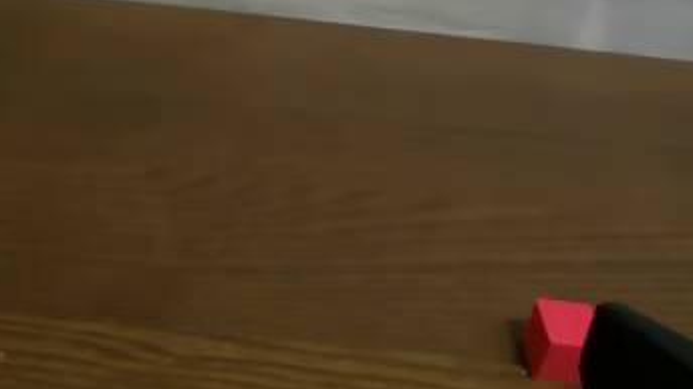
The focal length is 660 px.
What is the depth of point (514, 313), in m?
0.34
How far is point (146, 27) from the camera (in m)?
0.61
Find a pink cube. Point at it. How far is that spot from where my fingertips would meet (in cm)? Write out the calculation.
Where the fingertips would meet: pixel (261, 342), depth: about 9.6 cm
Pink cube: pixel (559, 327), depth: about 29.6 cm
Forward = object depth - fingertip depth = 29.6 - 9.6 = 20.0 cm
Right of the fingertips: about 13.6 cm
Down from the fingertips: about 6.8 cm
Straight-line distance = sqrt(forward^2 + right^2 + down^2) = sqrt(20.0^2 + 13.6^2 + 6.8^2) = 25.1 cm
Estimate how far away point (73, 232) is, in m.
0.36
